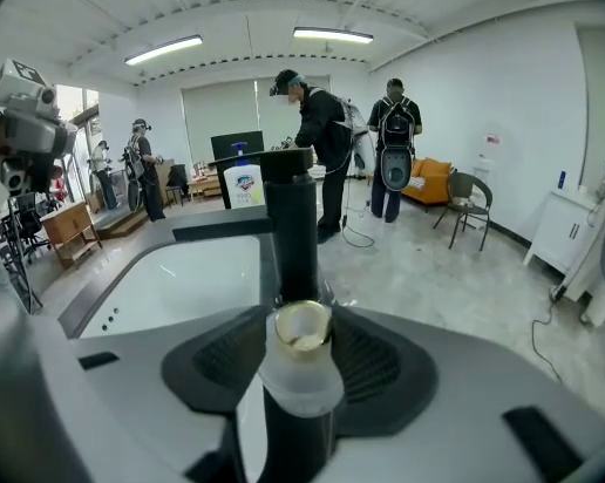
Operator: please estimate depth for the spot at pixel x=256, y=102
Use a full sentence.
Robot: The depth at the spot at pixel x=256, y=102 is 309 centimeters.
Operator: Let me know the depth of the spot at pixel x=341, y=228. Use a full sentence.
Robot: From where the picture was taken, the spot at pixel x=341, y=228 is about 197 centimeters away.
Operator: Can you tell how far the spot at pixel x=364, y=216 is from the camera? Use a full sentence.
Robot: In camera coordinates, the spot at pixel x=364, y=216 has a depth of 220 centimeters.
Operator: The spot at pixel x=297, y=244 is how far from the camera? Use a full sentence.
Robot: The distance from the camera to the spot at pixel x=297, y=244 is 17 centimeters.
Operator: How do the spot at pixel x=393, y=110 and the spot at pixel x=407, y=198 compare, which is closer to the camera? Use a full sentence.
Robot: Weighing the spot at pixel x=393, y=110 against the spot at pixel x=407, y=198 for camera distance, the nearer is the spot at pixel x=393, y=110.
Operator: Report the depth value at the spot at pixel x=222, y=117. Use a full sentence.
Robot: Relative to the camera, the spot at pixel x=222, y=117 sits at a depth of 311 centimeters.
